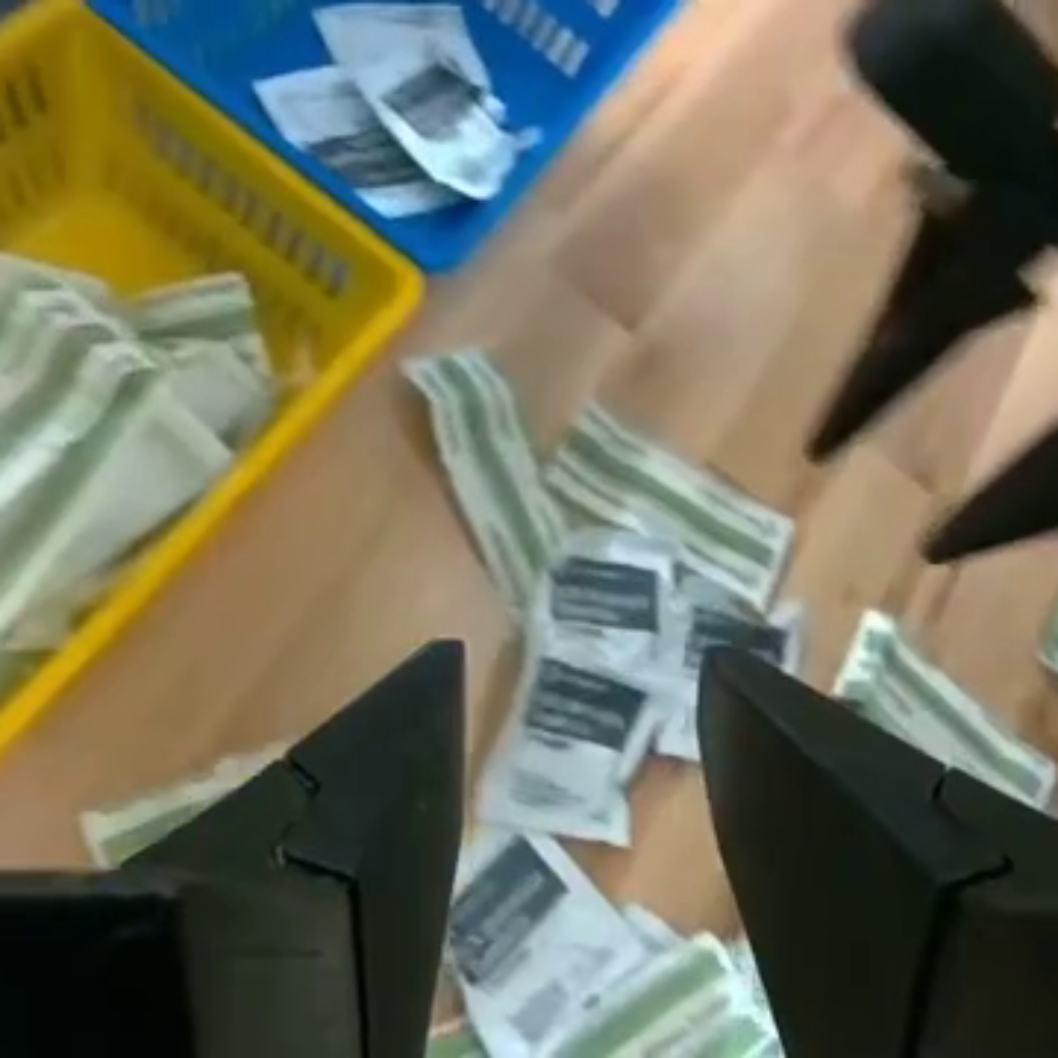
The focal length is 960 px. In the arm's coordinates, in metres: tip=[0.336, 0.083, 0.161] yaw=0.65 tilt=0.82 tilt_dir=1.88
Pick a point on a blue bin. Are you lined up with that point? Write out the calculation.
Blue bin: at (536, 66)
Going straight down, the gripper lands at: (339, 841)
Offset right in the image ≈ 0.046 m
Offset up in the image ≈ 0.260 m
Image right, in the arm's axes = (cos(yaw), sin(yaw)) = (cos(0.65), sin(0.65)) = (0.796, 0.605)
Image up, in the arm's axes = (-sin(yaw), cos(yaw)) = (-0.605, 0.796)
Move = offset right × image right + offset up × image up = 0.046 × (0.796, 0.605) + 0.260 × (-0.605, 0.796) = (-0.121, 0.235) m
Goal = tip + move = (0.336, 0.083) + (-0.121, 0.235) = (0.215, 0.318) m
Distance to move = √((-0.121)² + 0.235²) = 0.264 m
Lined up (within 0.02 m)? 0.264 ≥ 0.02, so no
